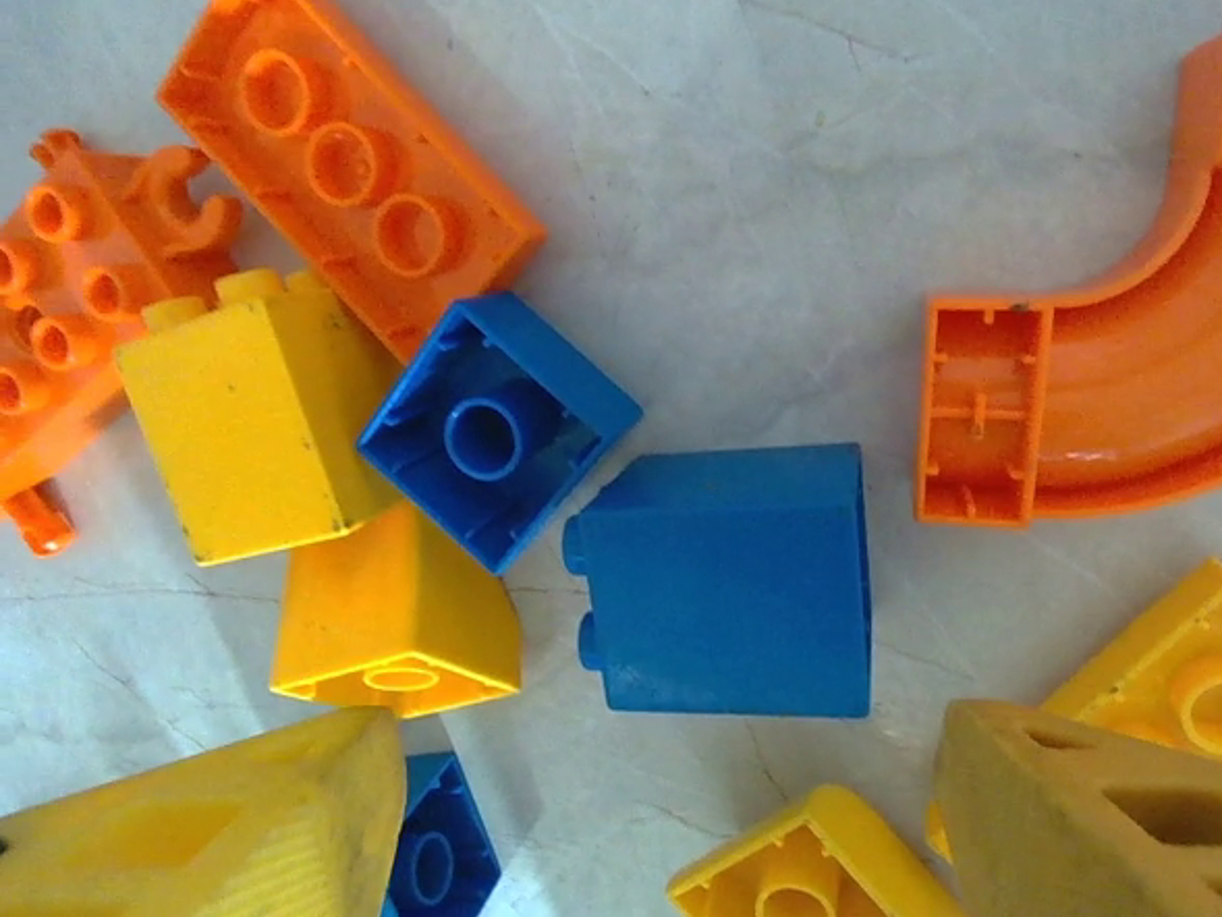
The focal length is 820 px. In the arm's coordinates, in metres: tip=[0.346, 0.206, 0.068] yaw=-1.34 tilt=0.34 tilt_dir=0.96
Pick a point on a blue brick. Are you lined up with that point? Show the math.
Blue brick: pixel (445, 870)
Going straight down, the gripper lands at: (705, 654)
Offset right in the image ≈ -0.058 m
Offset up in the image ≈ -0.063 m
Image right, in the arm's axes = (cos(yaw), sin(yaw)) = (cos(-1.34), sin(-1.34)) = (0.229, -0.973)
Image up, in the arm's axes = (-sin(yaw), cos(yaw)) = (0.973, 0.229)
Move = offset right · image right + offset up · image up = -0.058 · (0.229, -0.973) + (-0.063) · (0.973, 0.229) = (-0.075, 0.042) m
Target = tip + move = (0.346, 0.206) + (-0.075, 0.042) = (0.271, 0.248) m
Distance to move = √((-0.075)² + 0.042²) = 0.086 m
Lined up (within 0.02 m)? 0.086 ≥ 0.02, so no
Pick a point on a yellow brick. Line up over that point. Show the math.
Yellow brick: pixel (399, 625)
Going straight down, the gripper lands at: (705, 654)
Offset right in the image ≈ -0.051 m
Offset up in the image ≈ -0.001 m
Image right, in the arm's axes = (cos(yaw), sin(yaw)) = (cos(-1.34), sin(-1.34)) = (0.229, -0.973)
Image up, in the arm's axes = (-sin(yaw), cos(yaw)) = (0.973, 0.229)
Move = offset right · image right + offset up · image up = -0.051 · (0.229, -0.973) + (-0.001) · (0.973, 0.229) = (-0.013, 0.049) m
Target = tip + move = (0.346, 0.206) + (-0.013, 0.049) = (0.333, 0.255) m
Distance to move = √((-0.013)² + 0.049²) = 0.051 m
Lined up before the move (within 0.02 m)? 0.051 ≥ 0.02, so no
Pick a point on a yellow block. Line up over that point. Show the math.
Yellow block: pixel (256, 393)
Going straight down, the gripper lands at: (705, 654)
Offset right in the image ≈ -0.069 m
Offset up in the image ≈ 0.037 m
Image right, in the arm's axes = (cos(yaw), sin(yaw)) = (cos(-1.34), sin(-1.34)) = (0.229, -0.973)
Image up, in the arm's axes = (-sin(yaw), cos(yaw)) = (0.973, 0.229)
Move = offset right · image right + offset up · image up = -0.069 · (0.229, -0.973) + 0.037 · (0.973, 0.229) = (0.020, 0.076) m
Target = tip + move = (0.346, 0.206) + (0.020, 0.076) = (0.366, 0.282) m
Distance to move = √(0.020² + 0.076²) = 0.079 m
Lined up before the move (within 0.02 m)? 0.079 ≥ 0.02, so no
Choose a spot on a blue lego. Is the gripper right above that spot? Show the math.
Blue lego: pixel (720, 559)
Going straight down, the gripper lands at: (705, 654)
Offset right in the image ≈ 0.002 m
Offset up in the image ≈ 0.015 m
Image right, in the arm's axes = (cos(yaw), sin(yaw)) = (cos(-1.34), sin(-1.34)) = (0.229, -0.973)
Image up, in the arm's axes = (-sin(yaw), cos(yaw)) = (0.973, 0.229)
Move = offset right · image right + offset up · image up = 0.002 · (0.229, -0.973) + 0.015 · (0.973, 0.229) = (0.015, 0.001) m
Target = tip + move = (0.346, 0.206) + (0.015, 0.001) = (0.361, 0.207) m
Distance to move = √(0.015² + 0.001²) = 0.015 m
Lined up (within 0.02 m)? 0.015 < 0.02, so yes
